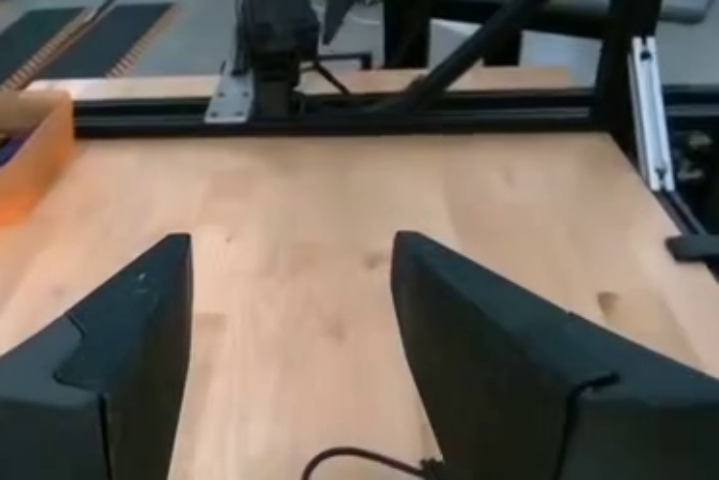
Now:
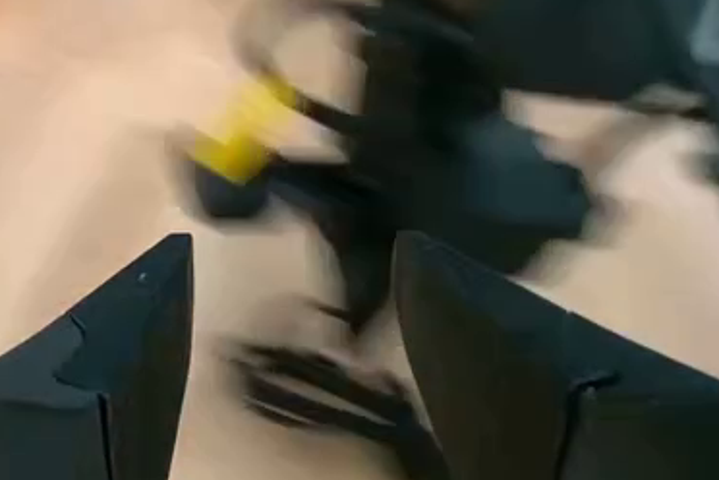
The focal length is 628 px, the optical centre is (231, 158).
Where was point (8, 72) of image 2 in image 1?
[71, 286]
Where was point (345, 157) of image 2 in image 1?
moved
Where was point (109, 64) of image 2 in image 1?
hidden
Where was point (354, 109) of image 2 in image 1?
moved
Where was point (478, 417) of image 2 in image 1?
on the gripper
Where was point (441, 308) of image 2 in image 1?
on the gripper
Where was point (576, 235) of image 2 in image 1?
moved
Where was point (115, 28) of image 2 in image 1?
[150, 232]
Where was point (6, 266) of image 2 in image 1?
hidden
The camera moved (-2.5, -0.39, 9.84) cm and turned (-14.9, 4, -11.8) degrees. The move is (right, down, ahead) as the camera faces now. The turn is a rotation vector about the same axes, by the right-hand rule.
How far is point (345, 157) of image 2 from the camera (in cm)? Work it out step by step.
Same point in image 1: it moved, so can't triangulate
Depth by eye ≈ 24.9 cm
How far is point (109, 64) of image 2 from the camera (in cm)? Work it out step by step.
Same point in image 1: hidden, so can't triangulate
Depth by eye ≈ 46.7 cm
